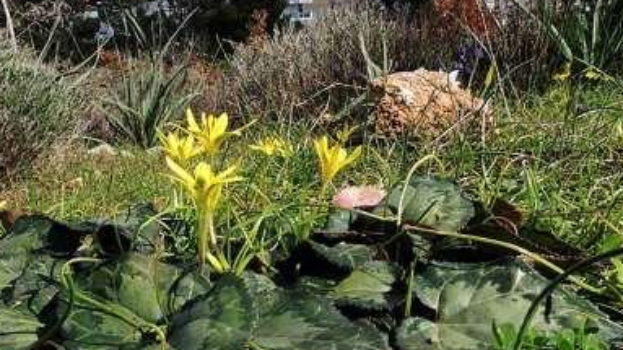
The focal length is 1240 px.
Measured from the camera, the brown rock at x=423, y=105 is 3.01 metres away.
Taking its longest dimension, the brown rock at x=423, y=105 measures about 0.27 metres.
